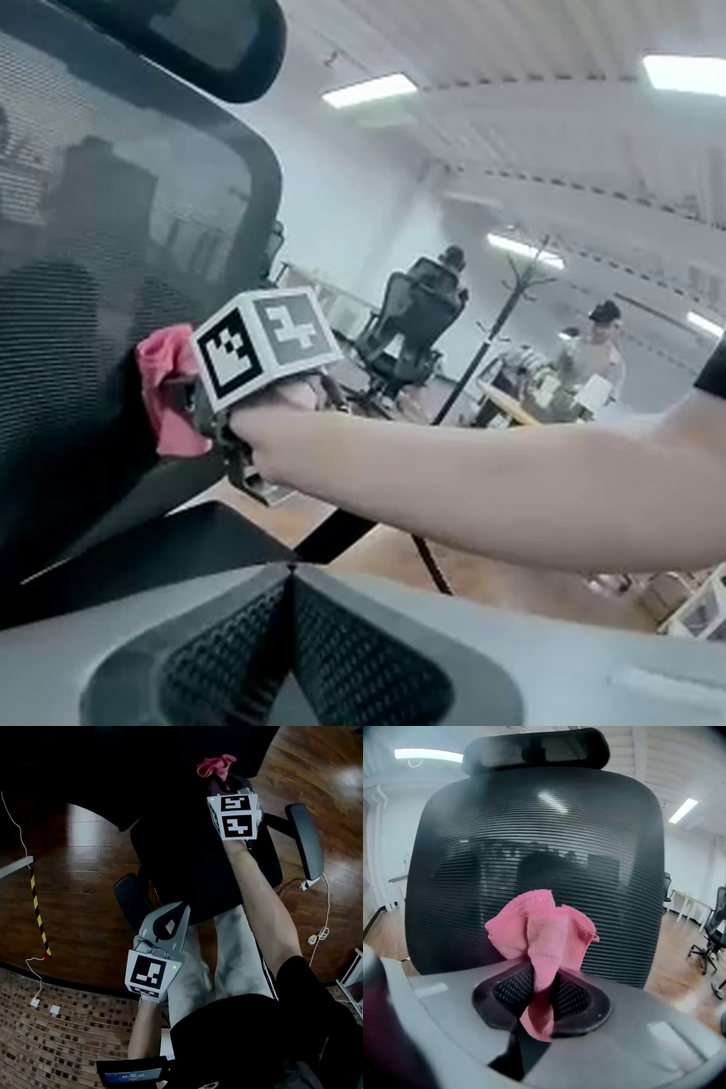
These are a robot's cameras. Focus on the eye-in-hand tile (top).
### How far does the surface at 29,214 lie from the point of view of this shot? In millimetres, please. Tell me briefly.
The surface at 29,214 is at a depth of 189 mm.

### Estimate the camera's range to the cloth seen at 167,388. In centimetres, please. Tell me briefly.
The camera sees the cloth seen at 167,388 at a depth of 31.8 cm.

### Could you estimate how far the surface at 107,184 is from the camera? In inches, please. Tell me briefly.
Measured from the camera, the surface at 107,184 is 9.7 in away.

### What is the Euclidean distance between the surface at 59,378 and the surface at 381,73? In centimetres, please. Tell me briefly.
The Euclidean distance from the surface at 59,378 to the surface at 381,73 measures 386.6 cm.

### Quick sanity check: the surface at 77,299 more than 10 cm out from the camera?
Yes.

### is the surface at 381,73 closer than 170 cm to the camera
No.

